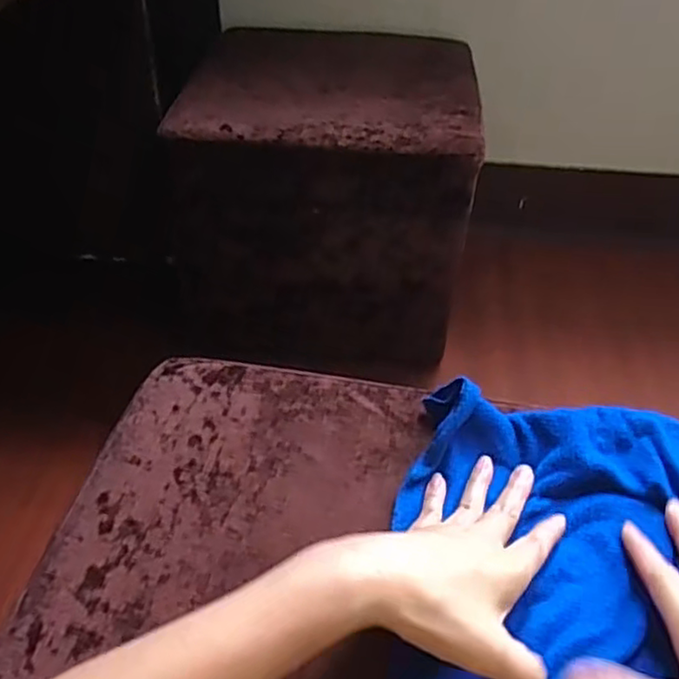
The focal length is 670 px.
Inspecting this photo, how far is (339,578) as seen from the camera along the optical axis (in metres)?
0.305

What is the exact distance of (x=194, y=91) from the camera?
894mm

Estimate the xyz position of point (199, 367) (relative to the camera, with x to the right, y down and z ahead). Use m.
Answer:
(-0.111, 0.022, 0.532)

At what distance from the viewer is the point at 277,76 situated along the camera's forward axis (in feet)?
3.130

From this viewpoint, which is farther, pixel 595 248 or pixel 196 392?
pixel 595 248

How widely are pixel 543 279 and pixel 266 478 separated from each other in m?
0.854

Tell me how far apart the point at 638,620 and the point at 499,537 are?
9.0cm

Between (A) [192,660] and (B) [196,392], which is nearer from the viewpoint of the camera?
(A) [192,660]

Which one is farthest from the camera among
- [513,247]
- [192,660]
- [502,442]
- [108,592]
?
[513,247]

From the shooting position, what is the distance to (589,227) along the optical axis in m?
1.333

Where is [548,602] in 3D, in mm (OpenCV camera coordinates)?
(121, 152, 389)

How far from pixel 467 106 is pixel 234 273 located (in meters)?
0.388

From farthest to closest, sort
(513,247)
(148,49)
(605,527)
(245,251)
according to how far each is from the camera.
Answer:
(513,247) > (245,251) > (148,49) > (605,527)

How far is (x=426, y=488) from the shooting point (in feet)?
1.471

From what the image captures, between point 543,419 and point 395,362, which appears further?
point 395,362

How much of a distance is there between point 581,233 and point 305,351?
667 mm

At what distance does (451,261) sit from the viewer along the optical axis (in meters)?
0.916

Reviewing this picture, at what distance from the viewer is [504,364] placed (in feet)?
3.417

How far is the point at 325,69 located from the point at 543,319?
1.714 feet

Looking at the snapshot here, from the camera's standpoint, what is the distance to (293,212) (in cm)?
87.6

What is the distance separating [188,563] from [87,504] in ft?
0.284

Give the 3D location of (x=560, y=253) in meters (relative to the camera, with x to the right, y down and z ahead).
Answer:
(0.417, -0.163, 1.269)

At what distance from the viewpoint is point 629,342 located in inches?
42.58
